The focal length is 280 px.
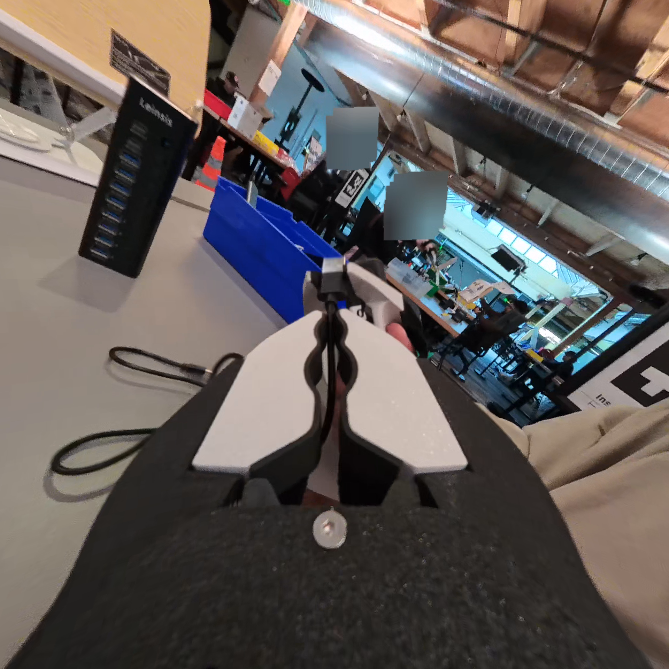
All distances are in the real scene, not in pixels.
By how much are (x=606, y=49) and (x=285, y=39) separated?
4565mm

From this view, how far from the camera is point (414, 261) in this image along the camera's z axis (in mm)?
3033

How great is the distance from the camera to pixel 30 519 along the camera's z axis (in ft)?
0.419

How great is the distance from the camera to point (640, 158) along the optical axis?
2.598 m

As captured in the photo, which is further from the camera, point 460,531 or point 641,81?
point 641,81

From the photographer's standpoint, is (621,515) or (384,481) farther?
(621,515)

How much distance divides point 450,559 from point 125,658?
0.047m

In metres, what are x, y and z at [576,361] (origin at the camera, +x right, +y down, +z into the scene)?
(3.598, 0.396, 4.173)

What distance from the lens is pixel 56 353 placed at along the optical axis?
0.627ft

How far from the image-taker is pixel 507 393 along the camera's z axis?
15.465 ft

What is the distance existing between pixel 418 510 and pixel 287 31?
6890 mm

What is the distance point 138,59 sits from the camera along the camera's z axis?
0.355m

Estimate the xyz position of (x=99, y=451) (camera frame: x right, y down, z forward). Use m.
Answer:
(-0.136, 0.068, 0.163)

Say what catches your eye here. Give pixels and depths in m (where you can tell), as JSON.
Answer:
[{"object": "black USB cable", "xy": [330, 362]}, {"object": "black tower hub", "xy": [133, 181], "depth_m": 0.250}, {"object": "grey table", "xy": [94, 456], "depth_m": 0.160}, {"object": "blue bin", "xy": [260, 246], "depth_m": 0.431}]

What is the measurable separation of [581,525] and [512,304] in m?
4.371

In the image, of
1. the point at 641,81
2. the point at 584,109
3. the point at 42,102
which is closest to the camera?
the point at 42,102

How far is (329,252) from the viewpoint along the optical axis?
602mm

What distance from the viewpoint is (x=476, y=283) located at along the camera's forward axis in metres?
2.611
